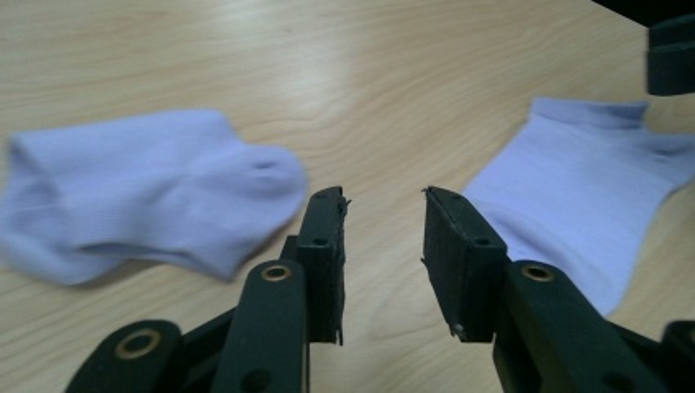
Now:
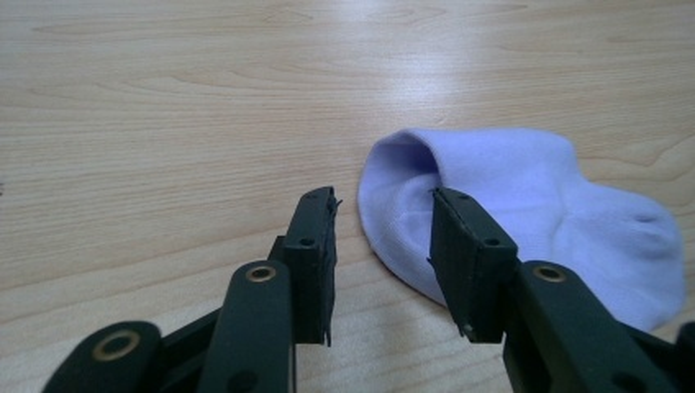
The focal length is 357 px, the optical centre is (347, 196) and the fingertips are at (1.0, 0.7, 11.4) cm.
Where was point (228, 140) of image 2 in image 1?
out of view
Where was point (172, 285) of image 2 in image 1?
out of view
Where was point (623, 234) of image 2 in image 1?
[244, 182]
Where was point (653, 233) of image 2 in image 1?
[267, 176]
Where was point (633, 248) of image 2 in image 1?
[251, 191]
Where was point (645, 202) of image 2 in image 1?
[275, 151]
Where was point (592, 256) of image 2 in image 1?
[210, 207]
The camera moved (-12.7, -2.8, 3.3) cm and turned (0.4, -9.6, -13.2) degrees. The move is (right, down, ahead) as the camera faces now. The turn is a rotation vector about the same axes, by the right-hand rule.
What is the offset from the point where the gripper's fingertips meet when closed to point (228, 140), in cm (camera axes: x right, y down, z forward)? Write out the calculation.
Same point in image 1: out of view, so can't triangulate
Depth ≈ 16.2 cm
Right of the camera = (x - centre x) × depth / focal length = (228 - 347) × 16.2 / 357 = -5.4 cm
Down from the camera = (y - centre y) × depth / focal length = (140 - 196) × 16.2 / 357 = -2.5 cm
Offset = (right, down, depth) - fingertips = (-5.4, -2.5, 16.2) - (1.0, 0.7, 11.4) = (-6.4, -3.2, 4.8) cm
Between the fingers? no
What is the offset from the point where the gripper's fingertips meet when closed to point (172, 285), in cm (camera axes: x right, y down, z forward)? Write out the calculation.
Same point in image 1: out of view, so can't triangulate
Depth ≈ 12.1 cm
Right of the camera = (x - centre x) × depth / focal length = (172 - 347) × 12.1 / 357 = -5.9 cm
Down from the camera = (y - centre y) × depth / focal length = (285 - 196) × 12.1 / 357 = 3.0 cm
Offset = (right, down, depth) - fingertips = (-5.9, 3.0, 12.1) - (1.0, 0.7, 11.4) = (-6.9, 2.3, 0.7) cm
Between the fingers? no
